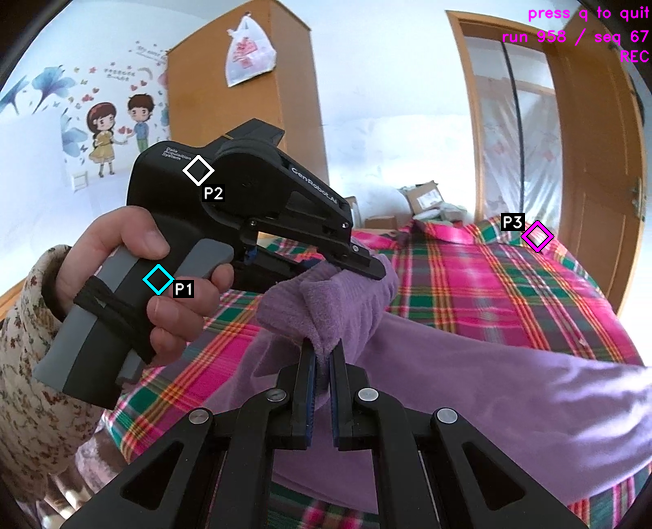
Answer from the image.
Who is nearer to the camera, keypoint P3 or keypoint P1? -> keypoint P1
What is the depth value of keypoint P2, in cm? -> about 9.8 centimeters
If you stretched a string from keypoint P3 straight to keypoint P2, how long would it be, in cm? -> about 65.4 centimeters
